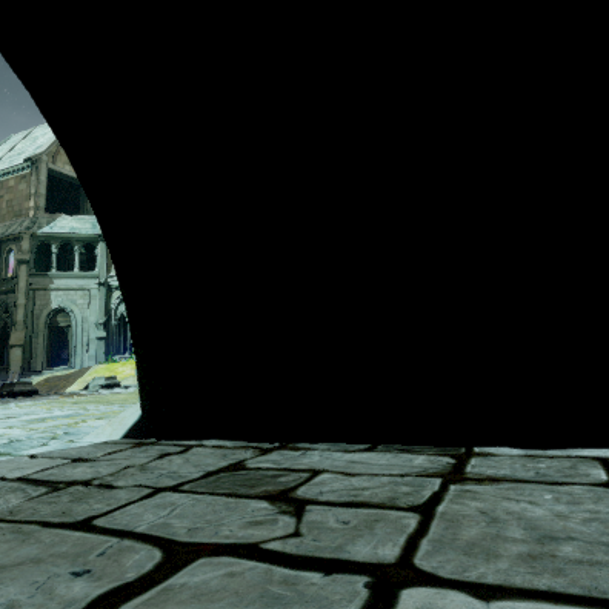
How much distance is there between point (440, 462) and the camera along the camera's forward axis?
8.71ft

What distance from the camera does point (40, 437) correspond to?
427cm

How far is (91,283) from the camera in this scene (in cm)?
3097

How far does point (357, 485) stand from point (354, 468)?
1.03ft

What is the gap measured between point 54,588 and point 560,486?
1.82 m

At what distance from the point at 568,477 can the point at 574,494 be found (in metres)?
0.26

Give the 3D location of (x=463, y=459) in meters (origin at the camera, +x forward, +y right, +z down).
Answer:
(2.73, 0.80, 0.77)

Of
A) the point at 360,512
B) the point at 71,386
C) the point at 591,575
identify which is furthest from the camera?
the point at 71,386

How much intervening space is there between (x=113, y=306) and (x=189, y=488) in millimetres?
30991

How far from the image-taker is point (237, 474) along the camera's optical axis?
2.58m

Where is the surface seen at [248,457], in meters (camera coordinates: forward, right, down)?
(3.00, -0.35, 0.87)

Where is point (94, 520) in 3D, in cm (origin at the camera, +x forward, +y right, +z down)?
(184, -77, 77)

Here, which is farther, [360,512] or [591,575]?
[360,512]

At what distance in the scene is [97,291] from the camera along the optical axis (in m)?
30.8

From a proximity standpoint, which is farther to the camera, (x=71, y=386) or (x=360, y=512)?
(x=71, y=386)

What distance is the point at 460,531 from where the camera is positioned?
1629 millimetres

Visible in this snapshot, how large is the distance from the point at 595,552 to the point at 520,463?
118 centimetres

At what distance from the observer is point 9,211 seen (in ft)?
105

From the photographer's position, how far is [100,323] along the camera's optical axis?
3021 cm

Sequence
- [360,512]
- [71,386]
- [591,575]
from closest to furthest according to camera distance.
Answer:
[591,575]
[360,512]
[71,386]

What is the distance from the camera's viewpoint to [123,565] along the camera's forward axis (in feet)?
4.71

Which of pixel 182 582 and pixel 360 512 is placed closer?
pixel 182 582

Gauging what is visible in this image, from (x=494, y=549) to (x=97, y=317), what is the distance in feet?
105
